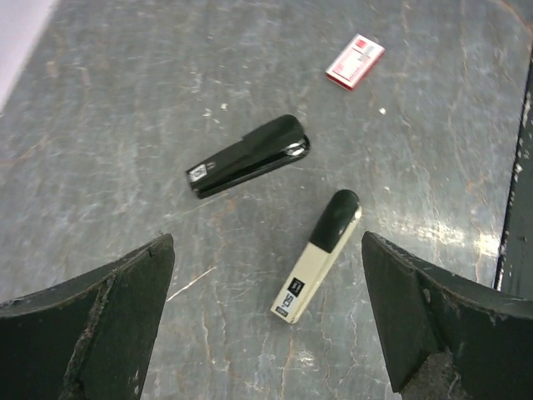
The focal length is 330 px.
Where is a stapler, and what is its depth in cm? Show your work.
Location: (278, 143)
Endpoints: (189, 184), (303, 132)
Apparent size = sqrt((303 - 189)**2 + (184 - 132)**2) = 125 px
Actual size ~ 14.3 cm
Depth = focal length * actual size / apparent size = 330 * 14.3 / 125 = 37.8 cm
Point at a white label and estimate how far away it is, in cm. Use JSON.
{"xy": [198, 172], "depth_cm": 37.6}
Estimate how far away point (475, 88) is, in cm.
38.7
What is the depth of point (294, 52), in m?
0.441
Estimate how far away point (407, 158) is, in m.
0.378
